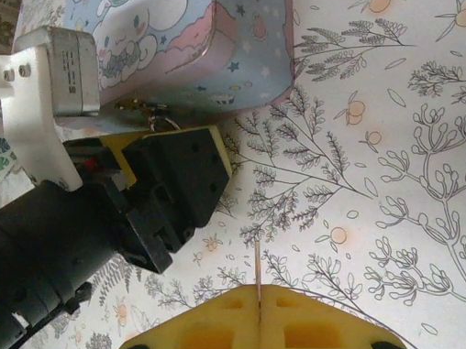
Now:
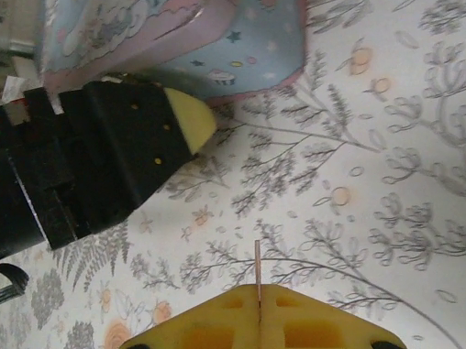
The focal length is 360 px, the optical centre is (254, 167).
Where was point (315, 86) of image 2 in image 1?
[314, 131]
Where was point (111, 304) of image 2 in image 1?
[127, 319]
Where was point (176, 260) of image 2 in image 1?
[189, 282]
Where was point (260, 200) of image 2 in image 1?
[266, 232]
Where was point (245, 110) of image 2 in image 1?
[250, 147]
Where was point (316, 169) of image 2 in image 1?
[316, 209]
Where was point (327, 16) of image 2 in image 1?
[325, 65]
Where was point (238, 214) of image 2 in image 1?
[246, 244]
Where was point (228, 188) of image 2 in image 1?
[236, 219]
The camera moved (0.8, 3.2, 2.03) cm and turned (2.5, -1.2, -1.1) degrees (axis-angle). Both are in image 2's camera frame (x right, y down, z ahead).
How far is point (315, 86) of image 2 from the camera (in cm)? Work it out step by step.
Match in image 1: (314, 131)
Lens distortion: small
With the camera's turn undone = (314, 131) rotated by (-2.5, 1.2, 1.1) degrees = (322, 148)
Disparity in y = 148 - 86 = 62 px
Pixels from centre = 148 - 167 = -19 px
Depth = (focal length * move down - pixels from centre * move ahead) / disparity = (360 * 3.2 - (-19) * 2.03) / 62 = (1152 - (-38.57)) / 62 = 1190.57 / 62 = 19.2 cm
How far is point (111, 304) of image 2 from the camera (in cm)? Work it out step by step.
Match in image 1: (127, 319)
Lens distortion: small
With the camera's turn undone = (127, 319) rotated by (-2.5, 1.2, 1.1) degrees = (130, 334)
Disparity in y = 334 - 304 = 30 px
Pixels from centre = 334 - 167 = 167 px
Depth = (focal length * move down - pixels from centre * move ahead) / disparity = (360 * 3.2 - 167 * 2.03) / 30 = (1152 - 339.01) / 30 = 812.99 / 30 = 27.1 cm
